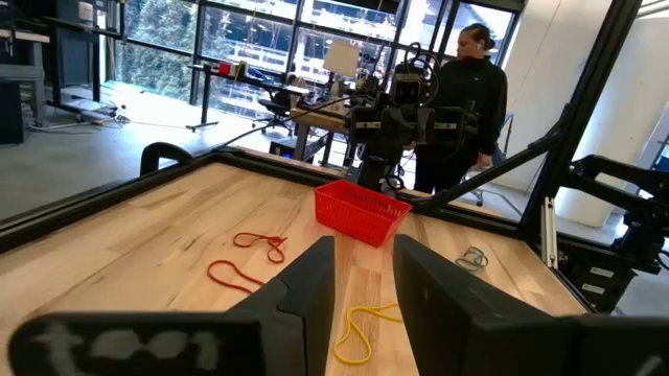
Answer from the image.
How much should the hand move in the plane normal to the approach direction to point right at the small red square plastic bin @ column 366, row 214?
1.4 inches right, 6.5 inches down
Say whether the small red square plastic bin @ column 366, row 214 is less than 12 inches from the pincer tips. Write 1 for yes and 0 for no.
0
